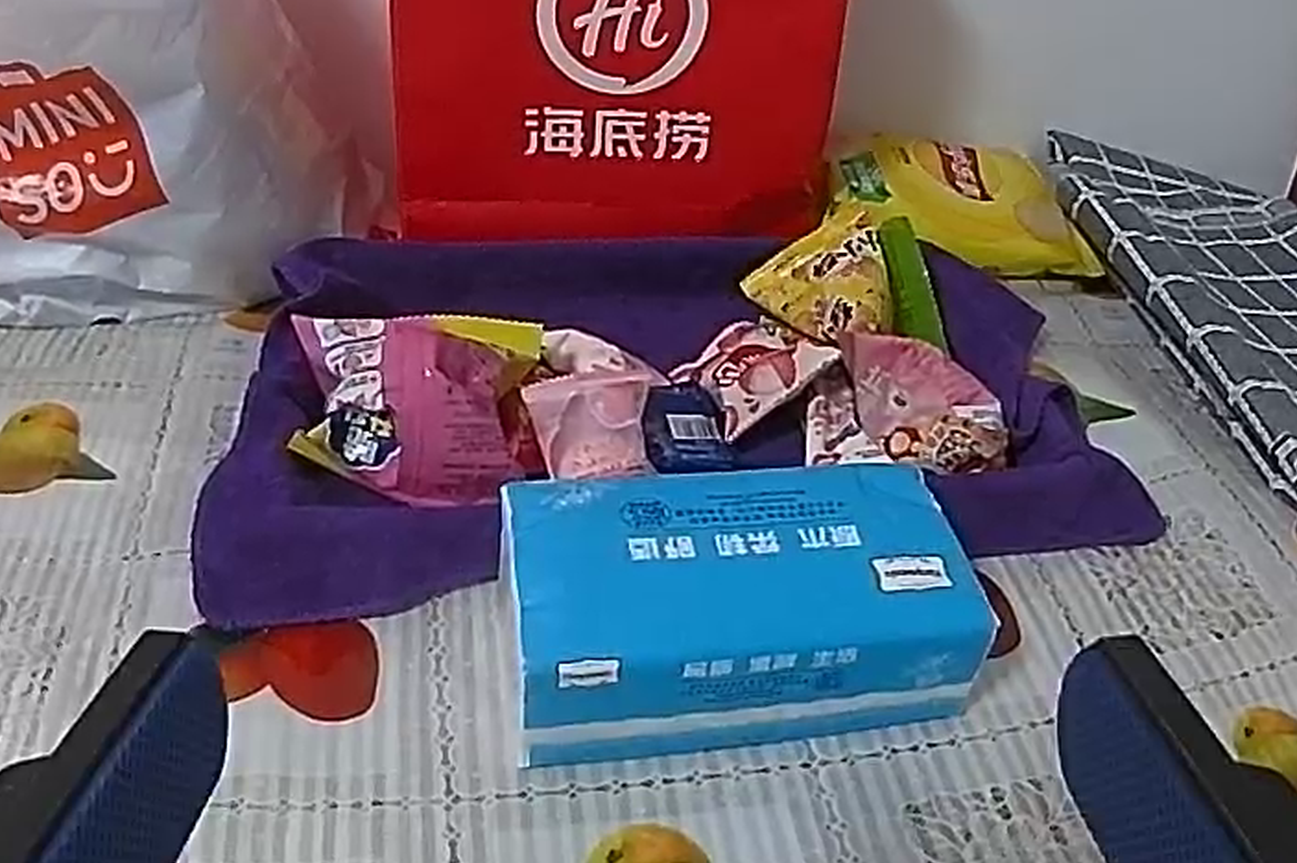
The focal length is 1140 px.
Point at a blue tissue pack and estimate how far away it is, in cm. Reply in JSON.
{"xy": [709, 607], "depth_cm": 34.5}
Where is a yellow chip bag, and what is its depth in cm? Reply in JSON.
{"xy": [821, 283], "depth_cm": 52.3}
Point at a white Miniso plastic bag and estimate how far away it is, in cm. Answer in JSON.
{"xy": [63, 74], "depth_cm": 46.1}
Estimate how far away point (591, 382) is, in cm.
46.4
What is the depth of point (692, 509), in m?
0.38
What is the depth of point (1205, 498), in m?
0.49
